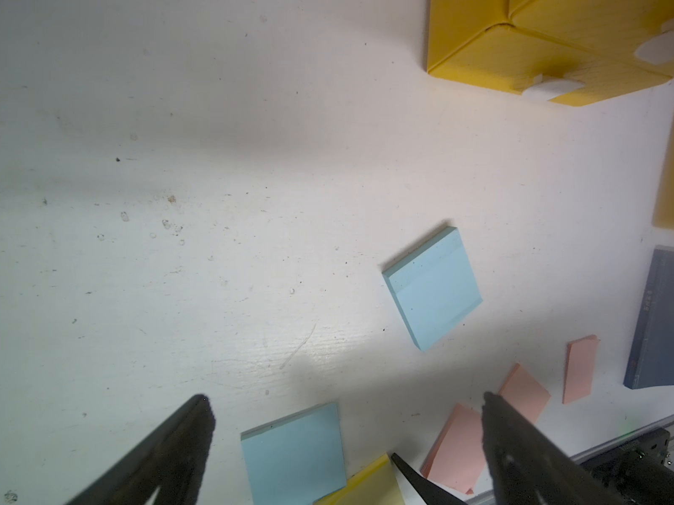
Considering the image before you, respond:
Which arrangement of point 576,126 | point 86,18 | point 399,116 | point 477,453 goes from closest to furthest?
1. point 86,18
2. point 399,116
3. point 576,126
4. point 477,453

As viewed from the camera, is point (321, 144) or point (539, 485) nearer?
point (539, 485)

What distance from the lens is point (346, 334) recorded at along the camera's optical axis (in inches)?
9.41

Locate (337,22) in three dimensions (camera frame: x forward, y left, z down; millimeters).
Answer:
(199, -1, -153)

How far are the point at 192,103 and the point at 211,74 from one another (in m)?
0.021

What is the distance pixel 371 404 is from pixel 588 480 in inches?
8.52

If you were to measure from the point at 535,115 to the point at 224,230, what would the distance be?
29.8cm

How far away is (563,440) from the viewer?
1.167ft

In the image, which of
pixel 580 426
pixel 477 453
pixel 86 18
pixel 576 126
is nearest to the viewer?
pixel 86 18

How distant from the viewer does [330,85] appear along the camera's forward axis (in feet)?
0.670

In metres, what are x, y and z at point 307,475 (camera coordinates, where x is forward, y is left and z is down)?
(0.248, 0.024, 0.180)

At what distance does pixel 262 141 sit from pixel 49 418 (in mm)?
211

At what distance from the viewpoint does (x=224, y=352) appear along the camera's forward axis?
21.2 centimetres

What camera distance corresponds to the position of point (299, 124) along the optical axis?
0.664 ft

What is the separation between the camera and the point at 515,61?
0.624 feet

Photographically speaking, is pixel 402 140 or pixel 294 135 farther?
pixel 402 140

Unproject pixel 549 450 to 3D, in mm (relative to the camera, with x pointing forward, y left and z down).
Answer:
(66, -52, 45)

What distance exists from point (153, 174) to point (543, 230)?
35.2cm

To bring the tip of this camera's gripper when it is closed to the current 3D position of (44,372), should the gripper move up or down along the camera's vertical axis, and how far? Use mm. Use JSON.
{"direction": "down", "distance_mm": 19}

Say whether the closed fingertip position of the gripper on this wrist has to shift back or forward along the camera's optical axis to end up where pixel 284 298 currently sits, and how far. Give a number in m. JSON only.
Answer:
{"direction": "forward", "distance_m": 0.123}

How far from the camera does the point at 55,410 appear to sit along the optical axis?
0.617 feet

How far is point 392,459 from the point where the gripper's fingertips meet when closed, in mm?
225

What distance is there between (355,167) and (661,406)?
0.622m

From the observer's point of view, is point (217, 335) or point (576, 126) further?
point (576, 126)

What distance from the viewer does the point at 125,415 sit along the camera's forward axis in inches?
7.88

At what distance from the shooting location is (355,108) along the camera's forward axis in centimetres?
21.2

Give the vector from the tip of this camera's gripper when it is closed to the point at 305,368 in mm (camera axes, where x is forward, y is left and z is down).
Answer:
(137, 31, 38)
